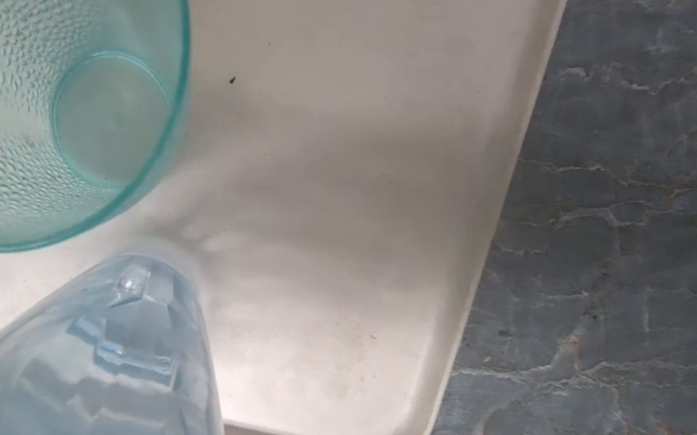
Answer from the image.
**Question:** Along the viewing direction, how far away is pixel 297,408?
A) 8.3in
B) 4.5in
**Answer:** A) 8.3in

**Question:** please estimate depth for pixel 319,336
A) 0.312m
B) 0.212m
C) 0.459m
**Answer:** B) 0.212m

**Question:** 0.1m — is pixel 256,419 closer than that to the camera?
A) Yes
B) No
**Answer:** B) No

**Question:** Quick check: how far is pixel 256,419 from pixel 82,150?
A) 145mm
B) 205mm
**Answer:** A) 145mm

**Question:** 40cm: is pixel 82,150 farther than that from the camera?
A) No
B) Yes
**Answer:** A) No

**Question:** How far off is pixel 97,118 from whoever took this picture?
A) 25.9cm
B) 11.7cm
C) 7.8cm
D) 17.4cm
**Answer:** D) 17.4cm

